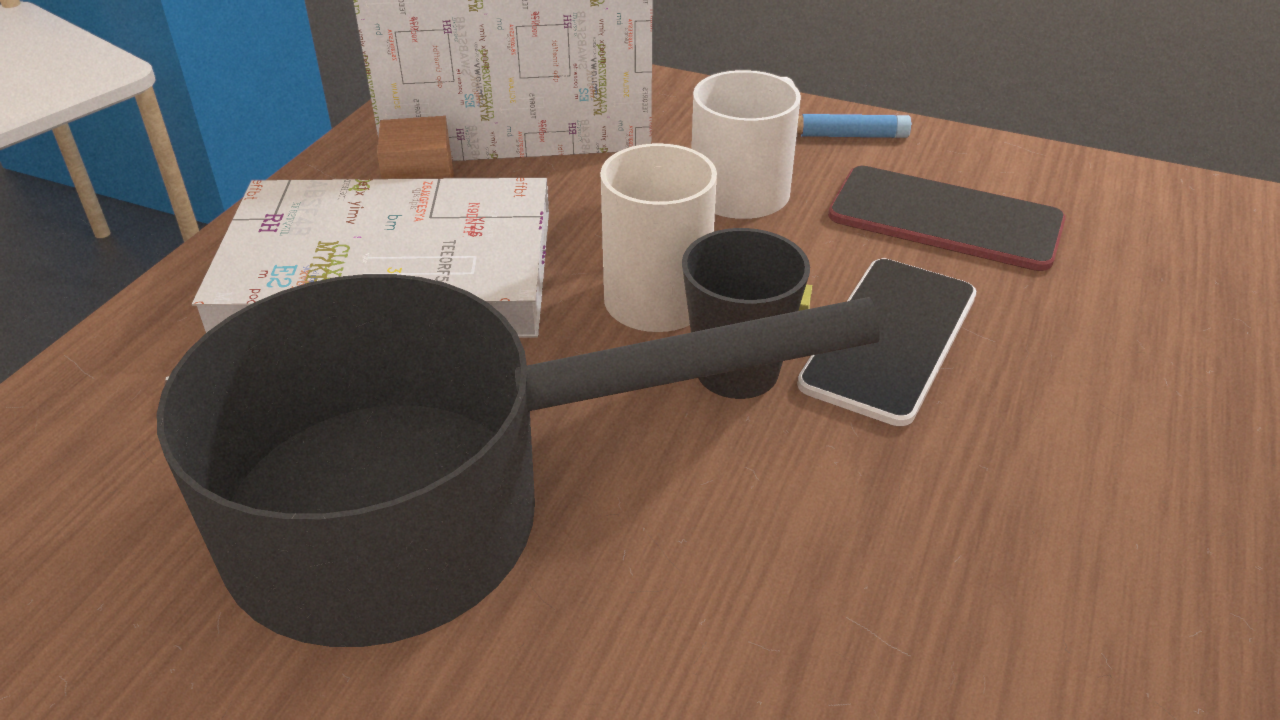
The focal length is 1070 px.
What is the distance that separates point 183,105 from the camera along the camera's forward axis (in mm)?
1918

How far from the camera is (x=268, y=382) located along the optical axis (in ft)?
1.88

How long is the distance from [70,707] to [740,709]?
301mm

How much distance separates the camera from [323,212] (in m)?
0.73

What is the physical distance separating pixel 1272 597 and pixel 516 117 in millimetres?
586

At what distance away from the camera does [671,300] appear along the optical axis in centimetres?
66.4

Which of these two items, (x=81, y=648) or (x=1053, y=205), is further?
(x=1053, y=205)

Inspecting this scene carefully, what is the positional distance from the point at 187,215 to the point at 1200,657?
165.2 cm

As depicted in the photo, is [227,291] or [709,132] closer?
[227,291]

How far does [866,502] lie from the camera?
1.874ft

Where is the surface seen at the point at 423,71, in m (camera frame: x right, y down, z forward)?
(-0.160, -0.213, 0.786)

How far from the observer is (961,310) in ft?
2.24

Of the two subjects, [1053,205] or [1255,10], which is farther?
[1255,10]

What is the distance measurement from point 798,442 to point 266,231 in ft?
1.25

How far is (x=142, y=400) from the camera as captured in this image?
631 millimetres

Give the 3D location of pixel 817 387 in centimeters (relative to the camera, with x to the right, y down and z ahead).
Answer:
(10.4, 1.6, 62.8)

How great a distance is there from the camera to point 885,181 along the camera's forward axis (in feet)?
2.62
